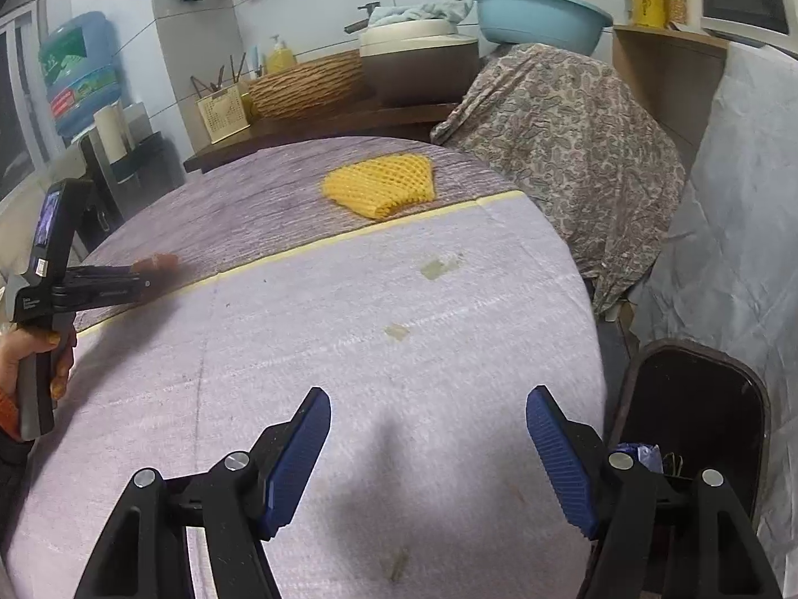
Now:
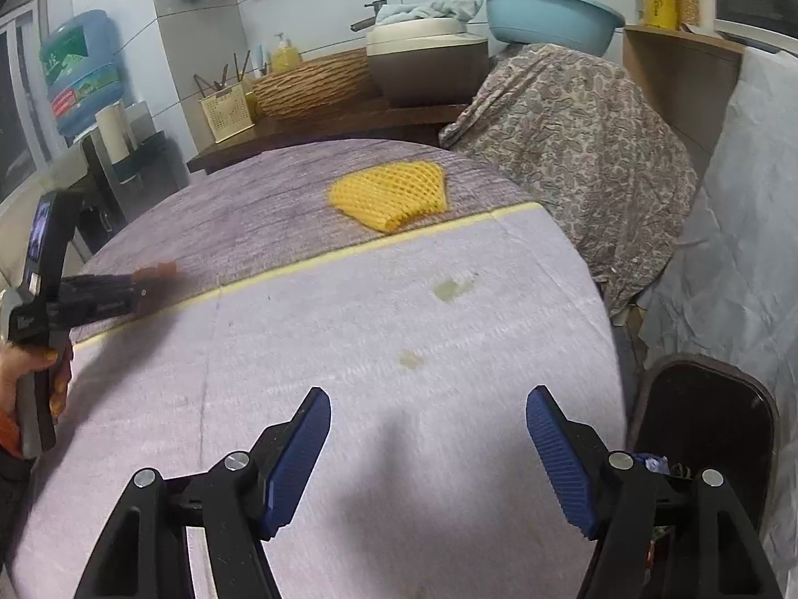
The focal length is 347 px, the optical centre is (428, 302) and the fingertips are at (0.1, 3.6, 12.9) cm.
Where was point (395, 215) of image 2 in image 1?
[385, 203]
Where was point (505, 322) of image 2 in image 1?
[488, 297]
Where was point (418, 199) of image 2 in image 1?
[407, 189]
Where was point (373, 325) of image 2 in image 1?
[363, 302]
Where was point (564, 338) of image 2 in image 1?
[544, 310]
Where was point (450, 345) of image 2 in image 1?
[435, 318]
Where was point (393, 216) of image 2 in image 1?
[383, 204]
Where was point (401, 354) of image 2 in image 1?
[389, 326]
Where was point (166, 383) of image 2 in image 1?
[165, 363]
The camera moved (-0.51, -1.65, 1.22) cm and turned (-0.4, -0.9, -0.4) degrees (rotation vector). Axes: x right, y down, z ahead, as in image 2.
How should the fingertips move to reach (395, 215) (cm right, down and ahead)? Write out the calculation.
Same point in image 1: (385, 203)
Lens distortion: too large to triangulate
Depth ~ 27.7 cm
Right of the camera ~ -2.7 cm
Down from the camera ~ -7.1 cm
From the fingertips = (right, down, depth) - fingertips = (-2.7, -7.1, 27.7) - (0.1, 3.6, 12.9) = (-2.8, -10.7, 14.8) cm
If I closed now, would that point be between the fingertips? no
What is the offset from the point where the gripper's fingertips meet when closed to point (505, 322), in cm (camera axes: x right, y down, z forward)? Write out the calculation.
Same point in image 1: (488, 297)
Lens distortion: small
Corrected for the turn = (488, 297) rotated by (0.4, 0.9, 0.4) degrees = (494, 295)
Disparity in y = 295 - 322 = -27 px
Pixels from centre = 295 - 302 = -7 px
Depth = (focal length * move down - pixels from centre * move ahead) / disparity = (347 * (-1.65) - (-7) * 1.22) / (-27) = (-572.55 - (-8.54)) / (-27) = -564.01 / (-27) = 20.9 cm
Right of the camera = (x - centre x) * depth / focal length = (505 - 428) * 20.9 / 347 = 4.6 cm
Down from the camera = (y - centre y) * depth / focal length = (322 - 302) * 20.9 / 347 = 1.2 cm
From the fingertips = (right, down, depth) - fingertips = (4.6, 1.2, 20.9) - (0.1, 3.6, 12.9) = (4.5, -2.4, 8.0) cm
If I closed now, would that point be between the fingertips? no
